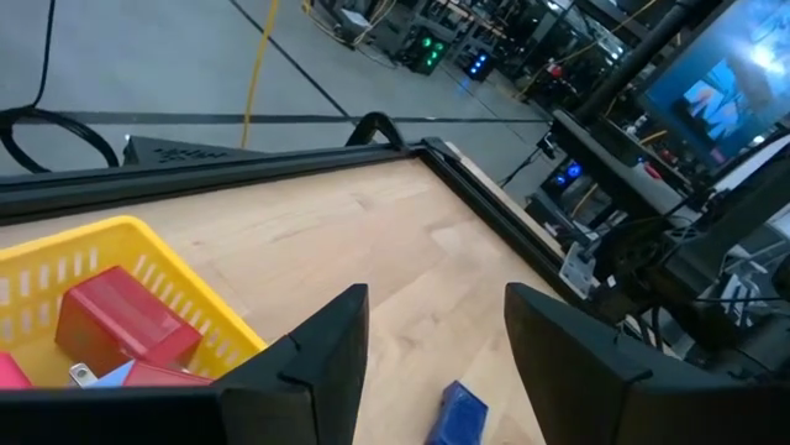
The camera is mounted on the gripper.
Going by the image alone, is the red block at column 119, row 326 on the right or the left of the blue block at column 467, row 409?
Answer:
left
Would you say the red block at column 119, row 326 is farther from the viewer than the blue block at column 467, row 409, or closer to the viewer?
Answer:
closer
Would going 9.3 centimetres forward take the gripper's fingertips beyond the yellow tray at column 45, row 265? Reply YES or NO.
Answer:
YES
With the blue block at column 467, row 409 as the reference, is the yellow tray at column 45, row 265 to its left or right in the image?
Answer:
left
